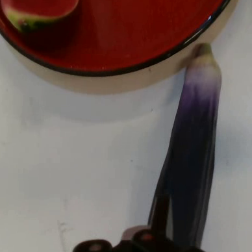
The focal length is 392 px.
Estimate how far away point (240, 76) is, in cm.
33.1
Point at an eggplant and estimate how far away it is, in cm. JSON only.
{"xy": [194, 169], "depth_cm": 28.8}
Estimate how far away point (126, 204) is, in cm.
33.3
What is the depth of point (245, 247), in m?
0.307
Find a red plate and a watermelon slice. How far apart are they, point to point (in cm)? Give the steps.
Red plate: pixel (139, 40), depth: about 35.0 cm
Watermelon slice: pixel (38, 3), depth: about 32.0 cm
Offset across the image: about 8.1 cm
Depth offset = 35.0 - 32.0 = 3.0 cm
Distance = sqrt(offset across the image^2 + depth offset^2) = sqrt(8.1^2 + 3.0^2) = 8.6 cm
